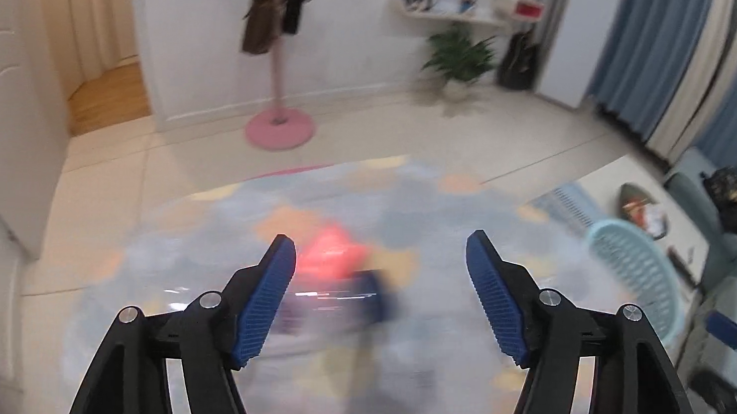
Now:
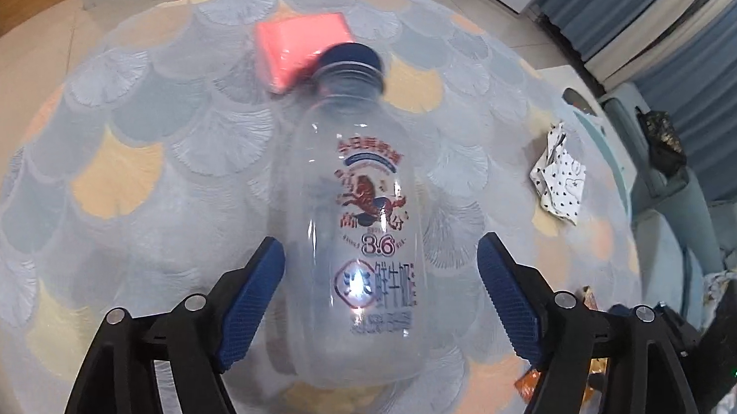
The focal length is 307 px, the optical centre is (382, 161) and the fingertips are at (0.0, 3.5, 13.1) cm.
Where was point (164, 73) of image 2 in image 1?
[196, 260]
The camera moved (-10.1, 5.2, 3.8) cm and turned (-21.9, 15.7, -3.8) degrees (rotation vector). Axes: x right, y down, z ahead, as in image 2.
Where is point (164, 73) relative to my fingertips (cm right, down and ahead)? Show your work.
Match in image 1: (196, 260)
Lens distortion: too large to triangulate
Depth ~ 13.2 cm
Right of the camera ~ -12.0 cm
Down from the camera ~ -4.8 cm
Offset = (right, down, depth) - fingertips = (-12.0, -4.8, 13.2) - (0.0, 3.5, 13.1) = (-12.0, -8.3, 0.1) cm
Would closing now pinch that exact spot? no
